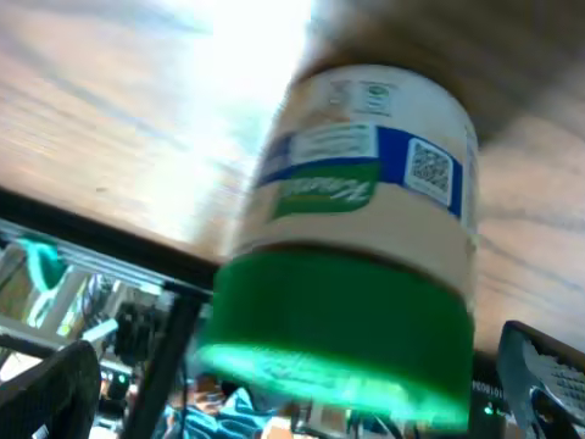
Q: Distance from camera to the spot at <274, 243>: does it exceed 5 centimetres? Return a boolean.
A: True
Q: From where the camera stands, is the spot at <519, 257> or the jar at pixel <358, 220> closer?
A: The jar at pixel <358, 220>.
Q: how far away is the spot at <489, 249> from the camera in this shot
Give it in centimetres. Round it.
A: 18 centimetres.
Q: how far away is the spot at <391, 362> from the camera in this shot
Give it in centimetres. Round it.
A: 8 centimetres.
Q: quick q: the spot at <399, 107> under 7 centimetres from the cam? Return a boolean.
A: False
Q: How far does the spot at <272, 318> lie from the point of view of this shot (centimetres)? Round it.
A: 8 centimetres.
